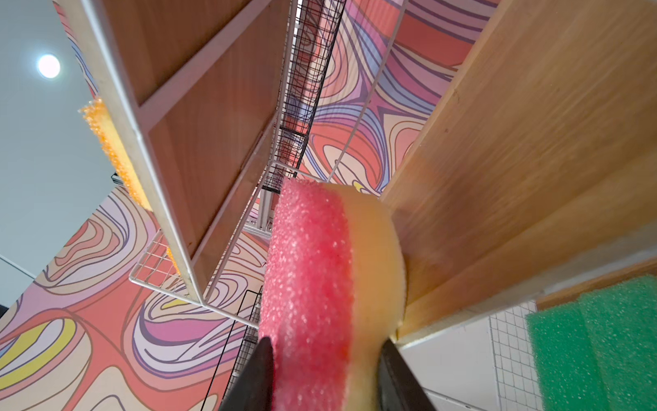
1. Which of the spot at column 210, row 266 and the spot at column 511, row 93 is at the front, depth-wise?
When the spot at column 210, row 266 and the spot at column 511, row 93 are compared by distance to the camera, the closer is the spot at column 511, row 93.
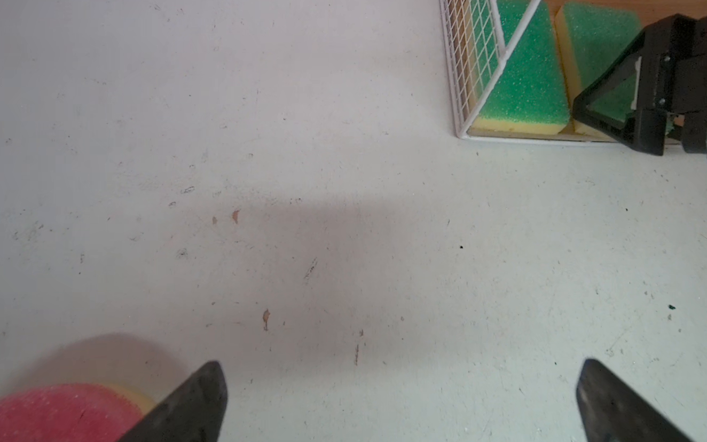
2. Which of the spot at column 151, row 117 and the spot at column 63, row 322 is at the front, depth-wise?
When the spot at column 151, row 117 and the spot at column 63, row 322 are compared by distance to the camera, the closer is the spot at column 63, row 322.
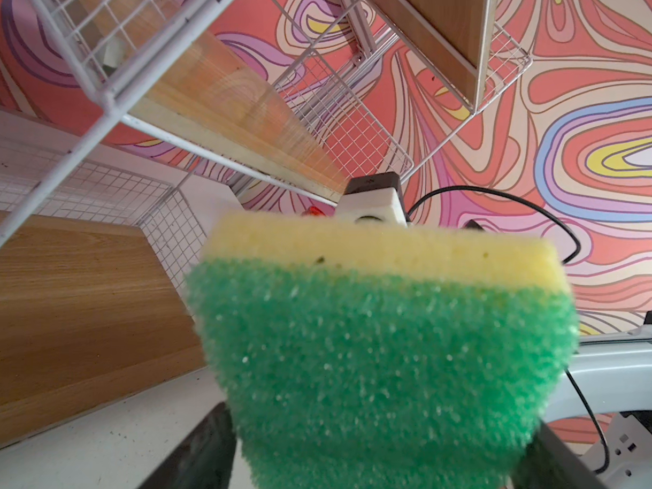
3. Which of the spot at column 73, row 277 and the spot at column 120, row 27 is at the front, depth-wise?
When the spot at column 73, row 277 and the spot at column 120, row 27 are compared by distance to the camera, the closer is the spot at column 120, row 27.
